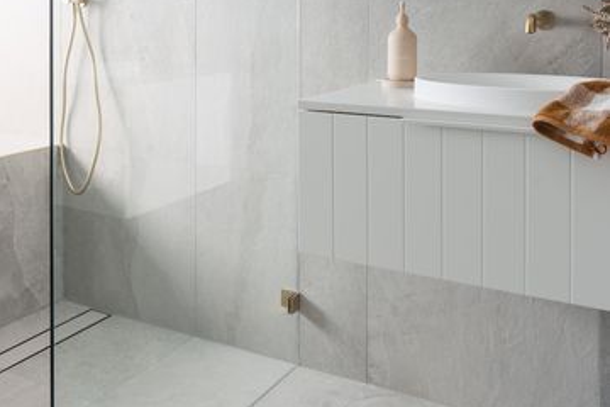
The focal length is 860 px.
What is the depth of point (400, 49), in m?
2.293
